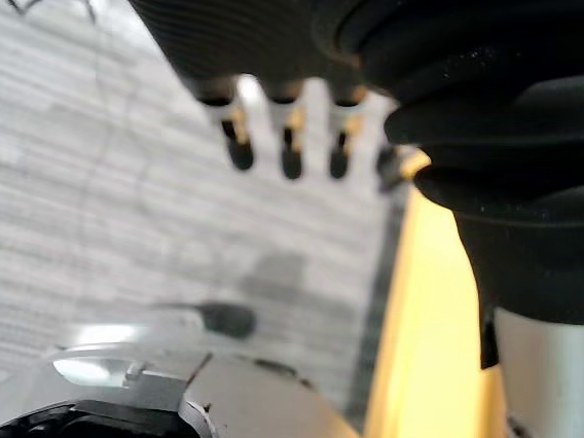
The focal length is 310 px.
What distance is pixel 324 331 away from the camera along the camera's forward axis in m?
0.592

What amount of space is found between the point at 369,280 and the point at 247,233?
27.6cm

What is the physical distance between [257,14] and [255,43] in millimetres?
10

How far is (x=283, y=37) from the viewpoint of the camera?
0.083 meters

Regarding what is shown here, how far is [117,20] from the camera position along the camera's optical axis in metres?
0.638

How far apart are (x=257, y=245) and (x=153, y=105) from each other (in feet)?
1.084

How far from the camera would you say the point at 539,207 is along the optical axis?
0.166ft

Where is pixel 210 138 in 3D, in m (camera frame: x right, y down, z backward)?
(-0.161, -0.159, -0.631)

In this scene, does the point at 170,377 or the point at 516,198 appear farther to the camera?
the point at 170,377

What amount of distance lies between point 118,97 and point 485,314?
2.233ft

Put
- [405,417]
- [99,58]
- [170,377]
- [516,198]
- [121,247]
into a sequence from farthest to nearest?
[99,58]
[121,247]
[405,417]
[170,377]
[516,198]

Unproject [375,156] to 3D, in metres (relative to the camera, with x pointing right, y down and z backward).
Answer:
(0.196, -0.144, -0.726)

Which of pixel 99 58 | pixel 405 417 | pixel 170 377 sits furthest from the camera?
pixel 99 58

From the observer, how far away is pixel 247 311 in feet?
1.847

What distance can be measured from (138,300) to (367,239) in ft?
1.503

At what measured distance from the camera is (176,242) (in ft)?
1.828

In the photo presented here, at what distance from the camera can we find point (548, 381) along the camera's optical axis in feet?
0.210

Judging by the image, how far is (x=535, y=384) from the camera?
66mm

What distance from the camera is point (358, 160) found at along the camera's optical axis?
715 mm

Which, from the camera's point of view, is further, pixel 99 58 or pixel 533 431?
pixel 99 58

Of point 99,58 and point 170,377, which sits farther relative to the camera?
point 99,58

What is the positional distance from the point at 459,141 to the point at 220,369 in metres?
0.152

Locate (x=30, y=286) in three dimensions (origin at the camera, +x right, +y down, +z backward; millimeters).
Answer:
(-394, 102, -475)
